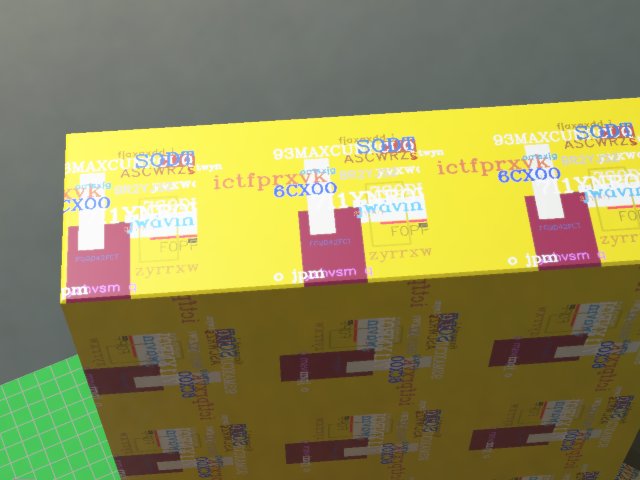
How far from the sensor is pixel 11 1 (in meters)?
0.723

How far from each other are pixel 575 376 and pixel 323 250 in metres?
0.103

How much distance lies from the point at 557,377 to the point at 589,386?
14mm

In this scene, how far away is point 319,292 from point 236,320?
26 mm

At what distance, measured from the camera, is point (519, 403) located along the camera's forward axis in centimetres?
41.7

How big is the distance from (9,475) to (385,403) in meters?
0.275

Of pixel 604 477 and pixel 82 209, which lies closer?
pixel 82 209

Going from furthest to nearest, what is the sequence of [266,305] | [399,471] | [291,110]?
1. [291,110]
2. [399,471]
3. [266,305]

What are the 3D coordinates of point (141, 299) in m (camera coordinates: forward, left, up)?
(0.343, 0.047, -0.016)

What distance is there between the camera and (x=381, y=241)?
0.351m

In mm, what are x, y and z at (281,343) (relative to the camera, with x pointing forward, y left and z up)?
(370, 11, -30)

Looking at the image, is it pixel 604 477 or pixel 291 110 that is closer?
pixel 604 477

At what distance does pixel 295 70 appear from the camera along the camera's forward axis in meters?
0.885

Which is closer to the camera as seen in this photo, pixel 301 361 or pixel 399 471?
pixel 301 361

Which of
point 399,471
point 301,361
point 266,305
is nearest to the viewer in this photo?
point 266,305

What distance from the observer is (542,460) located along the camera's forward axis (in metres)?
0.458

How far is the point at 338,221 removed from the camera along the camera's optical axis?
35.4cm

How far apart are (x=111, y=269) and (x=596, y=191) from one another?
135mm

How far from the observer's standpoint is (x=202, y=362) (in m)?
0.376

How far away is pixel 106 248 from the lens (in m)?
0.350

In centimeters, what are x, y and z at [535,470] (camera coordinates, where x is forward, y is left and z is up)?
(46.6, -7.8, -8.3)

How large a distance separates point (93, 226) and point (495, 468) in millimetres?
186

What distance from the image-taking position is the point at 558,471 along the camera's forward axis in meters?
0.468
